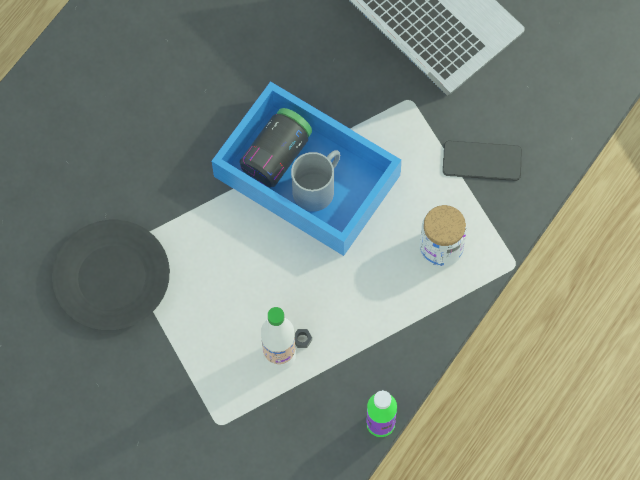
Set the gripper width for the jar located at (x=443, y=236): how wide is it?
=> Around 0.3ft
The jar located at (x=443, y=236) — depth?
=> Around 11.3ft
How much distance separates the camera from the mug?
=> Around 11.9ft
